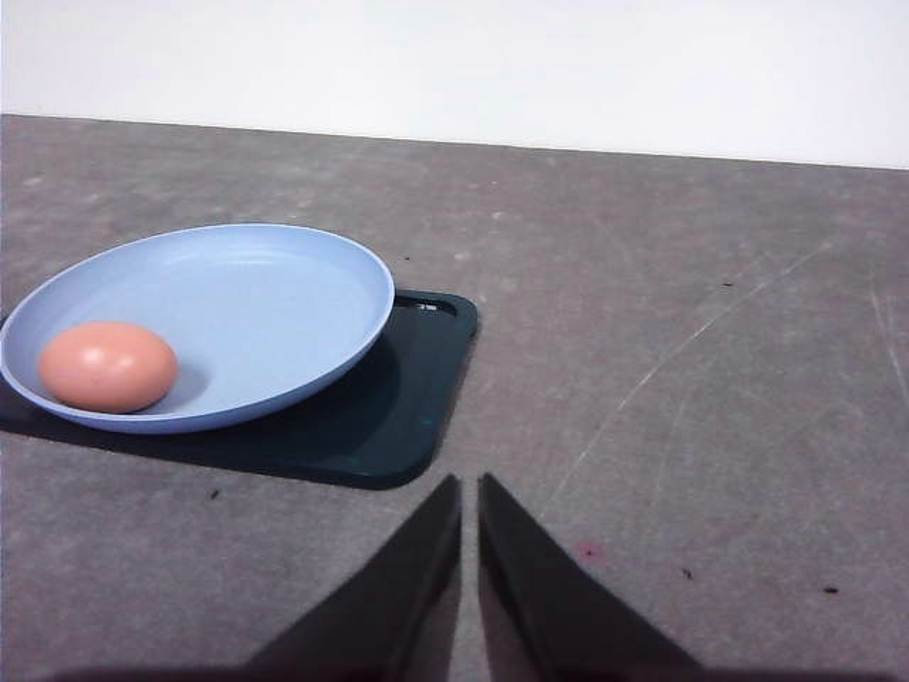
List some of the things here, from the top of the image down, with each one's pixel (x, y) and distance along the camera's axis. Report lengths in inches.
light blue plate: [257, 318], 14.8 in
orange oval object: [114, 367], 11.1 in
black tray: [382, 422], 12.2 in

